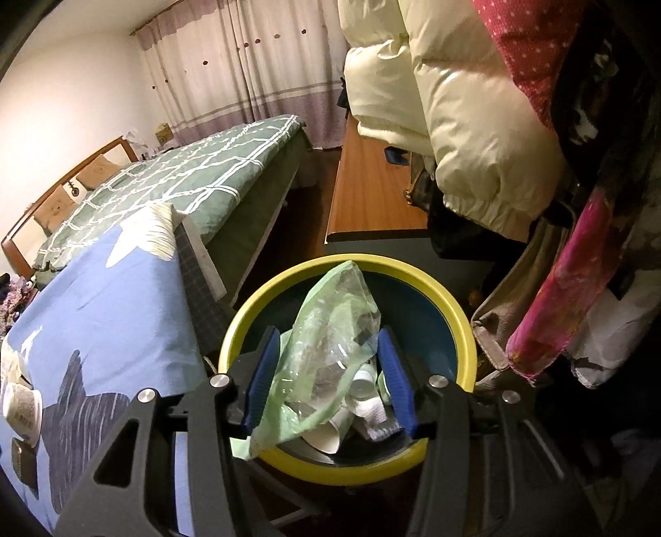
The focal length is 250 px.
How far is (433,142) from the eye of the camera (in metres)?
0.16

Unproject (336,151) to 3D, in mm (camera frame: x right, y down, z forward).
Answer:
(93, -1295, 2561)

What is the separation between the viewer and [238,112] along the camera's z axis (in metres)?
2.38

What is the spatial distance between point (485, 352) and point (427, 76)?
0.26 m

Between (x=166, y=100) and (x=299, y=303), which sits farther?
(x=166, y=100)

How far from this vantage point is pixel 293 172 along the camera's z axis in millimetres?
1626

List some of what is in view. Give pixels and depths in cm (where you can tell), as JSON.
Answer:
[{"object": "green plastic bag", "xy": [326, 343]}, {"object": "yellow-rimmed trash bin", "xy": [463, 326], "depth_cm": 20.1}, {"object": "wooden desk", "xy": [372, 198], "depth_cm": 61.8}]

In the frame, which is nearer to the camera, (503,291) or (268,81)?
(503,291)

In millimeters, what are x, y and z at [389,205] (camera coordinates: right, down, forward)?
(149, -158, 586)

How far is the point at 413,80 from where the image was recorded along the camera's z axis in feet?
0.51

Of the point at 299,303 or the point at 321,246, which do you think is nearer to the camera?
the point at 299,303

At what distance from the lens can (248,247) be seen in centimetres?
103.8

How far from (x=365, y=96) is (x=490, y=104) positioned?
0.14 metres

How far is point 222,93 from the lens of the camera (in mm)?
2213

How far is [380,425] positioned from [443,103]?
36.0cm

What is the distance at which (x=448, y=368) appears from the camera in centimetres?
21.2

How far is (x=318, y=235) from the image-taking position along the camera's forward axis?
164.9 centimetres

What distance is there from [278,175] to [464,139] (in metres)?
1.37
